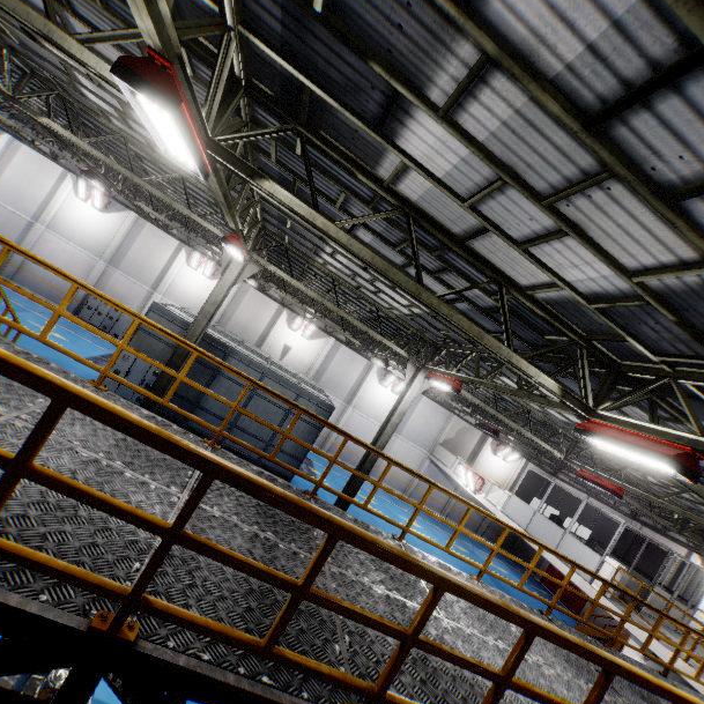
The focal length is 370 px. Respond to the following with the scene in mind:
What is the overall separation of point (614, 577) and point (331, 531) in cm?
1759

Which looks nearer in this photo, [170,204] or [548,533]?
[170,204]

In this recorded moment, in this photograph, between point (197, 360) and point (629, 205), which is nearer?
point (629, 205)

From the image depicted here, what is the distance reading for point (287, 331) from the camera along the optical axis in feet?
91.3

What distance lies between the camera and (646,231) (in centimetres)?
361

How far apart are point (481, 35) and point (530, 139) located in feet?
3.37

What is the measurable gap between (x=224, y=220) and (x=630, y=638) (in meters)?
22.0

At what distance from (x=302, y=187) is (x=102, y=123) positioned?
8.47m

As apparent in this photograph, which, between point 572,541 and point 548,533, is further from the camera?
point 548,533

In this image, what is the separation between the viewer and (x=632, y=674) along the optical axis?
3283 millimetres

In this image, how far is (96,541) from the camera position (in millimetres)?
3069

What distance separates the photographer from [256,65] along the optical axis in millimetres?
4740

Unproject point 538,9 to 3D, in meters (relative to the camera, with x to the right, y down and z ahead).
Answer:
(1.22, -2.25, 2.46)

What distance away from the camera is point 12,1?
4475 mm

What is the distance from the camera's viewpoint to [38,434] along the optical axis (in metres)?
2.23

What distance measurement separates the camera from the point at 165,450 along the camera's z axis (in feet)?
7.83

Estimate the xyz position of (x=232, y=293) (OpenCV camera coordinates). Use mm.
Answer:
(-8522, -4206, 26639)

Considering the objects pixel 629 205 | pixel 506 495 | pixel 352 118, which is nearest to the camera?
pixel 629 205

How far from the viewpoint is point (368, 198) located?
634 cm

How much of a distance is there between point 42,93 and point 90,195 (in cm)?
1615

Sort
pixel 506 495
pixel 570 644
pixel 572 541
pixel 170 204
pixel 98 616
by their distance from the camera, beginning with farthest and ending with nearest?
1. pixel 506 495
2. pixel 572 541
3. pixel 170 204
4. pixel 570 644
5. pixel 98 616

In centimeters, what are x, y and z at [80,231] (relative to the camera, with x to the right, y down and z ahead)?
(-1793, -792, 2468)

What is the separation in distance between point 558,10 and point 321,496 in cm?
2016
